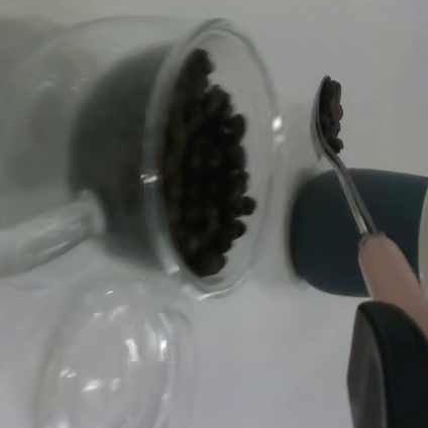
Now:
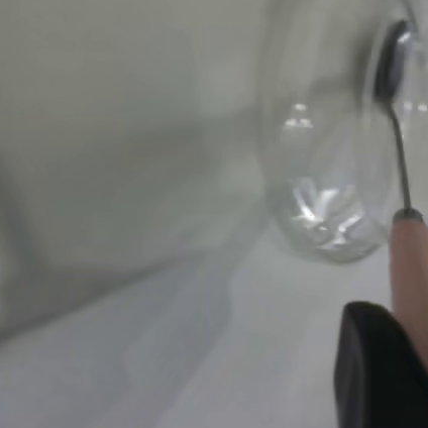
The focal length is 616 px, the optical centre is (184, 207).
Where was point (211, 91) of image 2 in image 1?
[9, 396]
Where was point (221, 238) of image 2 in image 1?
out of view
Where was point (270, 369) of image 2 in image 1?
out of view
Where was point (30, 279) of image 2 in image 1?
out of view
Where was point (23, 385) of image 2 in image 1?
out of view
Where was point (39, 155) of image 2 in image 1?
out of view
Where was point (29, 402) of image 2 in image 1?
out of view
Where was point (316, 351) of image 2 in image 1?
out of view
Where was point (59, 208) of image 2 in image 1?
out of view
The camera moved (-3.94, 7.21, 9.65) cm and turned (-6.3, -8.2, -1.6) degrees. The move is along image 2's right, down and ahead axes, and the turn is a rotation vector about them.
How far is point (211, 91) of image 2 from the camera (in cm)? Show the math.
In image 1: (9, 396)
Lens distortion: small
Corrected for the turn = (9, 396) rotated by (6.3, 8.2, 1.6) degrees = (101, 316)
Shift in y = 316 - 91 = 225 px
Pixels from centre = 316 - 207 = 109 px
Depth = (focal length * move down - pixels from centre * move ahead) / shift = (616 * 7.21 - 109 * 9.65) / 225 = (4441.36 - 1051.85) / 225 = 3389.51 / 225 = 15.1 cm
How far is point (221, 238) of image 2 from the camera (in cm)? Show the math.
In image 1: out of view, so can't triangulate
Depth by eye: about 16.3 cm
